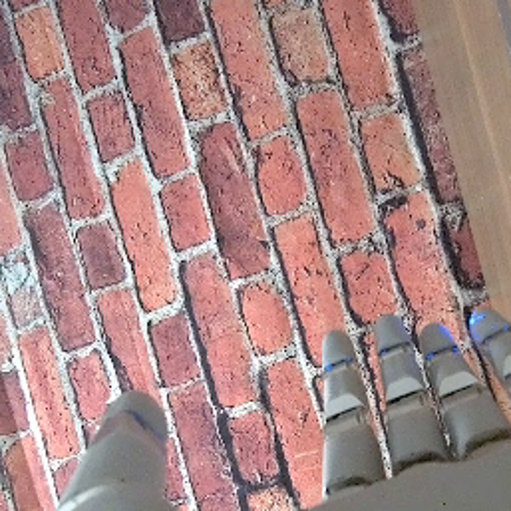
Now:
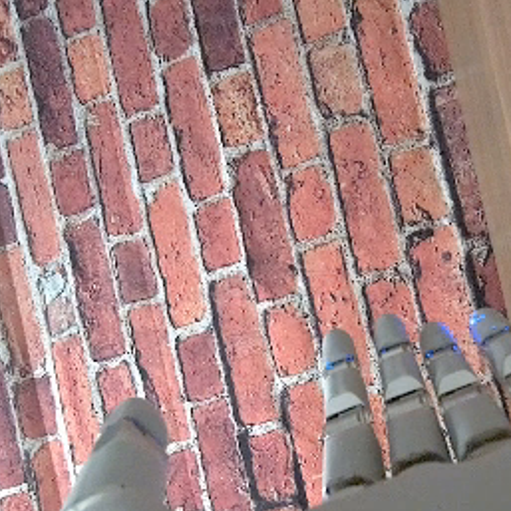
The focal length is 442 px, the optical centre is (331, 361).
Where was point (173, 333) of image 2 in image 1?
[145, 317]
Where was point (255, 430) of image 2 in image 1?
[234, 412]
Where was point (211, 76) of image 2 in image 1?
[170, 47]
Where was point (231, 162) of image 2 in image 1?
[195, 136]
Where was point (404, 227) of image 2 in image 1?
[376, 196]
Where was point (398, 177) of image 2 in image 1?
[368, 145]
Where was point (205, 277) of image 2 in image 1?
[174, 257]
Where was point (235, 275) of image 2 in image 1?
[205, 254]
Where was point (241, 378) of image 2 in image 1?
[217, 360]
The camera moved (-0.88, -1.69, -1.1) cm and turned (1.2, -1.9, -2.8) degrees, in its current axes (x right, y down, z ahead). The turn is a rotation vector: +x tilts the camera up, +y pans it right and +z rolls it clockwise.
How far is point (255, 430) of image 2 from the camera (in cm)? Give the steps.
Match in image 1: (234, 412)
Lens distortion: small, but non-square pixels can throw off triangulation
Depth by eye: about 58.7 cm
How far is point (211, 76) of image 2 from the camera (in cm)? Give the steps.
Match in image 1: (170, 47)
Lens distortion: small, but non-square pixels can throw off triangulation
Depth by eye: about 59.8 cm
